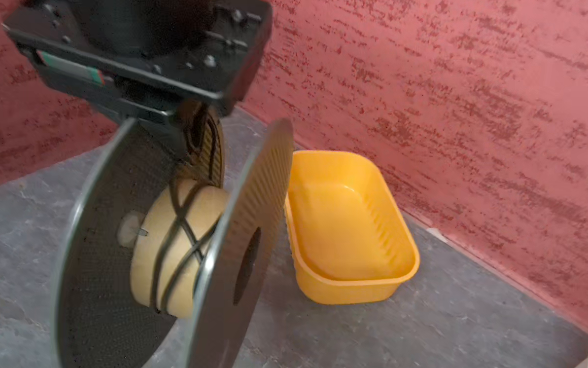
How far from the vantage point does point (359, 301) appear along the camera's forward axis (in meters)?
0.418

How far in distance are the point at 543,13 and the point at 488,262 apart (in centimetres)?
32.8

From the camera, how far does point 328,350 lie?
0.379 metres

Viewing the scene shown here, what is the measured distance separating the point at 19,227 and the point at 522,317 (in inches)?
27.46

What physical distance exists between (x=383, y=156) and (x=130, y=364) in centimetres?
48.6

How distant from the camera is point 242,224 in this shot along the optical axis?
0.169 m

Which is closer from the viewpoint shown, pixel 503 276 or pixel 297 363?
pixel 297 363

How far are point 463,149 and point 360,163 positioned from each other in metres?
0.154

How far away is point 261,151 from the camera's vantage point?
167mm

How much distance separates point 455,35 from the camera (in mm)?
446

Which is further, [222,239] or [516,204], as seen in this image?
[516,204]

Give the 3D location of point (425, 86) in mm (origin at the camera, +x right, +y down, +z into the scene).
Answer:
(190, -131, 495)

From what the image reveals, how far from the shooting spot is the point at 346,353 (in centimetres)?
37.9

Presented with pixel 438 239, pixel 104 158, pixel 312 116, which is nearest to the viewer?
pixel 104 158

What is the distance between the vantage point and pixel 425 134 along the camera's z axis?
0.524 metres

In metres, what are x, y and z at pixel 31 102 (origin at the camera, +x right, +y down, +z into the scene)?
(-0.411, -0.116, 0.538)

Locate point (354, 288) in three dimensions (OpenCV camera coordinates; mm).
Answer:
(71, 116, 382)

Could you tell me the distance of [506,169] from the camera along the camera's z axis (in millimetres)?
465

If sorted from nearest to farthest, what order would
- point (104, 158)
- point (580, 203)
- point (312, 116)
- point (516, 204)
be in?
point (104, 158), point (580, 203), point (516, 204), point (312, 116)

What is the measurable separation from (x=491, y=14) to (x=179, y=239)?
0.432 metres

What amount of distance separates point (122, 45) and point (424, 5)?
1.419 feet

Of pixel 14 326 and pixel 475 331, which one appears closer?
pixel 14 326

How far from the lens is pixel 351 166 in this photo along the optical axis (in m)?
0.572
